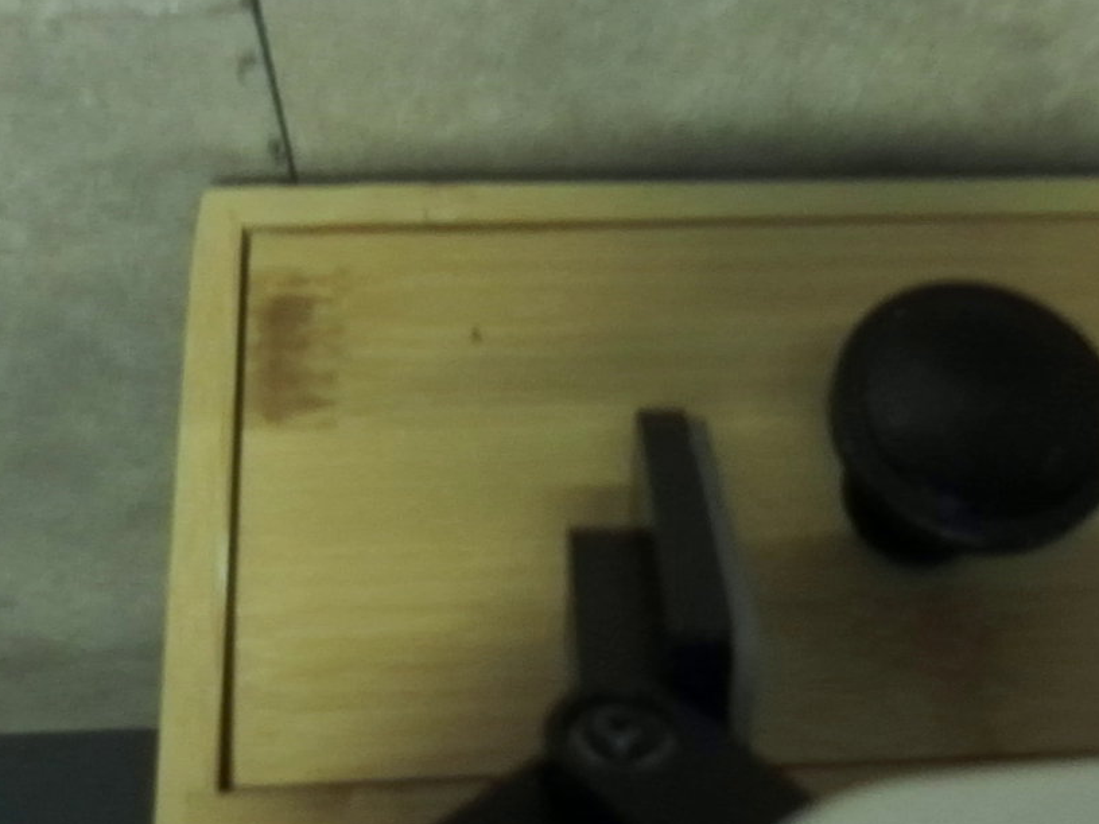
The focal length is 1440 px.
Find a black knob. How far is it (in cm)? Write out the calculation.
Location: (975, 404)
Edges: (958, 283), (996, 552)
Size in the image = sqrt((996 - 958)^2 + (552 - 283)^2) = 272 px
True size: about 3.1 cm
Distance = focal length * true size / size in the image = 1440 * 3.1 / 272 = 16.4 cm
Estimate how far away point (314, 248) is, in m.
0.181
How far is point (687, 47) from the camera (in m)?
0.169
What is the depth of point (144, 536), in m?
0.293
